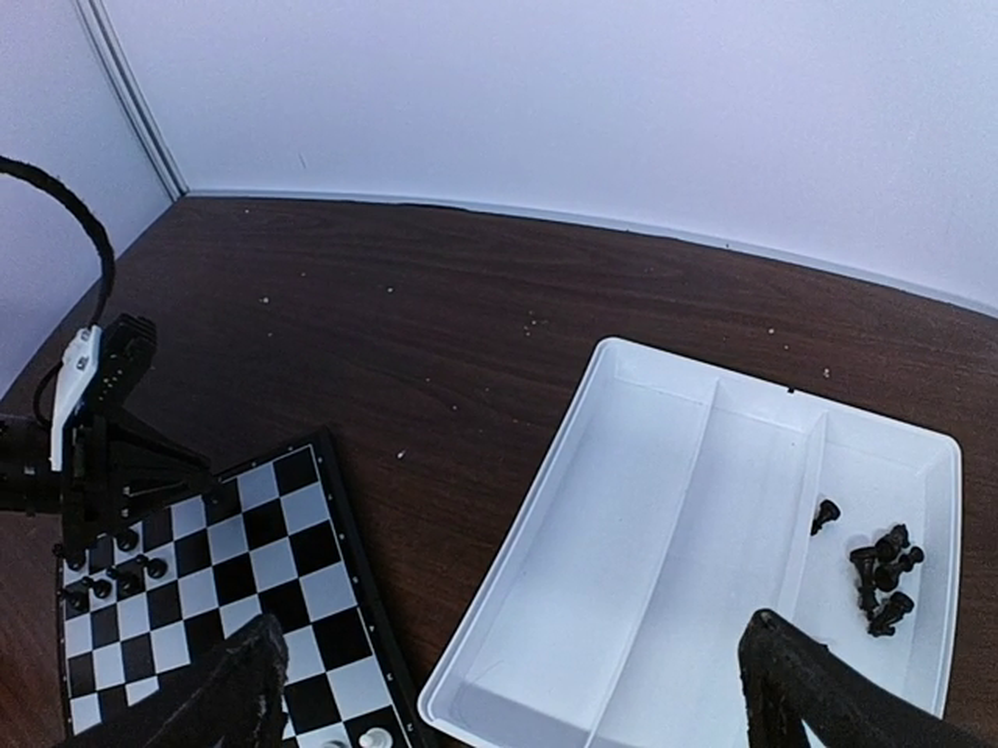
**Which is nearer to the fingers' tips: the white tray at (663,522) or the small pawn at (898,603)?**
white tray

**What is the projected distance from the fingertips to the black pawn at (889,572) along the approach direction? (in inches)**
4.6

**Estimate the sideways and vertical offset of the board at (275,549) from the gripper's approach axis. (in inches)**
6.1 to the left, 5.8 down

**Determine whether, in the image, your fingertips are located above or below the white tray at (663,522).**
below

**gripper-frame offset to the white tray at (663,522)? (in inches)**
3.8 to the right, 5.0 down, 7.3 forward

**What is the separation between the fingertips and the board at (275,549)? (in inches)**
10.9

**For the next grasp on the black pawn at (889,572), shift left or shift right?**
right

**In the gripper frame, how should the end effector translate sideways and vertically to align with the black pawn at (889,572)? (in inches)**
9.1 to the right, 5.0 down

